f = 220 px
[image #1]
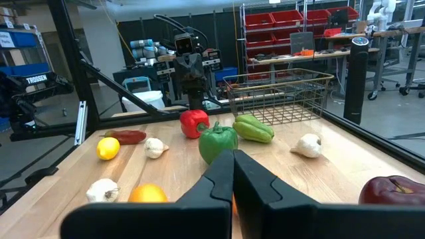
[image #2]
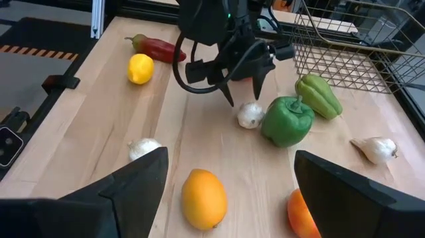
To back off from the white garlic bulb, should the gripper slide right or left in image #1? left
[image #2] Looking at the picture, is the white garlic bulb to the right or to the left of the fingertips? left
